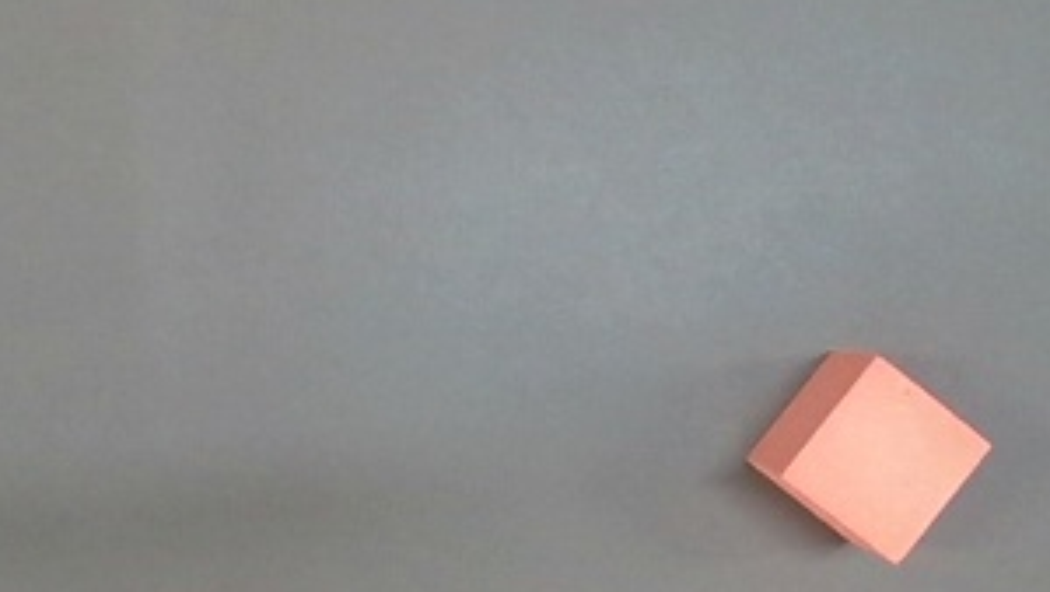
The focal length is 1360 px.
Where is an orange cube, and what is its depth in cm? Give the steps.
Pixel: (862, 446)
Edges: (798, 396), (938, 507)
Apparent span = √((938 - 798)² + (507 - 396)²) = 179 px
Physical span ≈ 7.1 cm
Distance from the camera = focal length × physical span / apparent span = 1360 × 7.1 / 179 = 53.9 cm
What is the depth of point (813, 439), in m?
0.53
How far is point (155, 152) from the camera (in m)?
0.59
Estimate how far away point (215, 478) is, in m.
0.60
